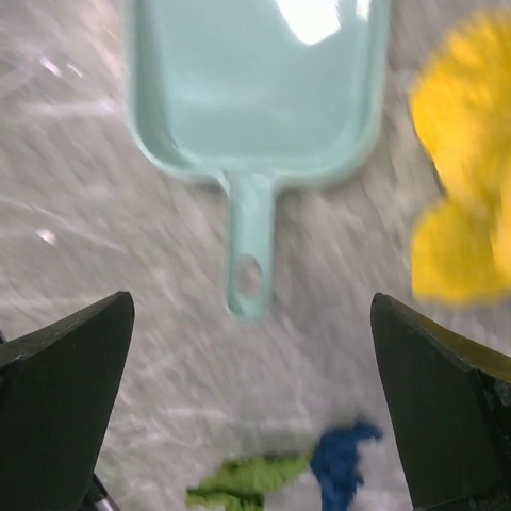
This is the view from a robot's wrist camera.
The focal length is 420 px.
Quick check: fingertips to the dustpan near (254, 95), along the approach axis, how far? Round it. Spell it out. -> Six inches.
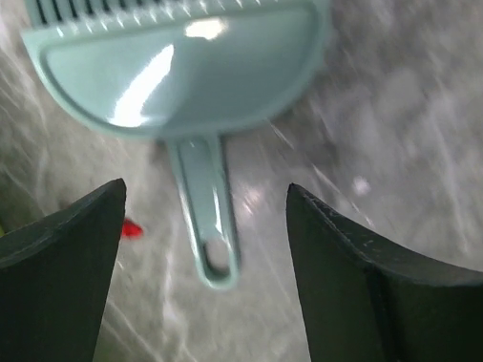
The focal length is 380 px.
Quick check: fingertips to the thin pale teal plastic brush near (181, 30), along the approach axis, how far? Round it. Spell it out. -> Two inches.
